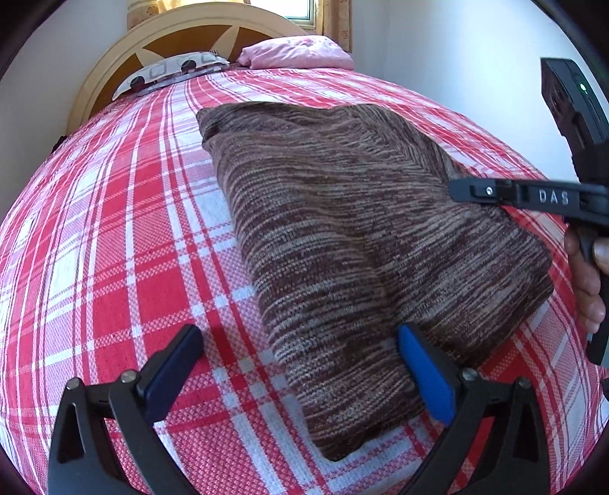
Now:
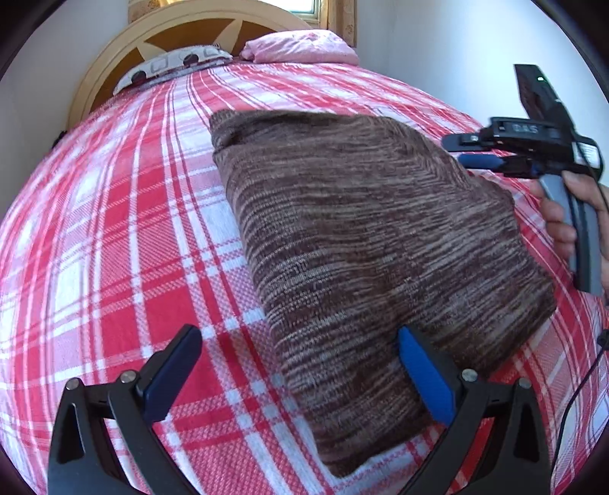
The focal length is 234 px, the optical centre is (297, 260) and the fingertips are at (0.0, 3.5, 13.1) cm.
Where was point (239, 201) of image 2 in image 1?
[228, 182]
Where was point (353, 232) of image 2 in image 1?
[341, 208]
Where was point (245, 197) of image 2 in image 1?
[234, 177]
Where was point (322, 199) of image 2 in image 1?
[309, 178]
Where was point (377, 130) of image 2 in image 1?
[361, 120]
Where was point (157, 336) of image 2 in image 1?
[147, 315]
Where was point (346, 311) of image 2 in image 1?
[335, 279]
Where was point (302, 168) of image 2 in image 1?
[288, 153]
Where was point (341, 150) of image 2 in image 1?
[326, 138]
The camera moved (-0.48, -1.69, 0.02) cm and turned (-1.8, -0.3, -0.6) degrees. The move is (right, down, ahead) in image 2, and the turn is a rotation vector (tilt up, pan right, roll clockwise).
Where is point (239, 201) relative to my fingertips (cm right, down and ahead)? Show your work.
Same point in image 1: (228, 182)
Lens distortion: too large to triangulate
Estimated depth: about 12.8 cm
Right of the camera: about -3.4 cm
Down from the camera: about -3.4 cm
Offset = (right, down, depth) - fingertips = (-3.4, -3.4, 12.8) - (0.0, 3.5, 13.1) = (-3.4, -6.9, -0.3) cm
Between the fingers? no
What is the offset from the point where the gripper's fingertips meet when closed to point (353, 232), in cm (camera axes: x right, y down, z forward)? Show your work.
Same point in image 1: (341, 208)
Lens distortion: small
Without the rotation = (341, 208) rotated by (1.8, 0.3, 0.6) degrees = (343, 201)
Shift in y = 201 - 232 = -31 px
Pixels from centre = 201 - 260 = -59 px
Depth = (focal length * move down - pixels from centre * move ahead) / shift = (234 * (-1.69) - (-59) * 0.02) / (-31) = (-395.46 - (-1.18)) / (-31) = -394.28 / (-31) = 12.7 cm
Right of the camera = (x - centre x) * depth / focal length = (353 - 297) * 12.7 / 234 = 3.0 cm
Down from the camera = (y - centre y) * depth / focal length = (232 - 260) * 12.7 / 234 = -1.5 cm
Offset = (right, down, depth) - fingertips = (3.0, -1.5, 12.7) - (0.0, 3.5, 13.1) = (3.0, -5.0, -0.4) cm
Between the fingers? no
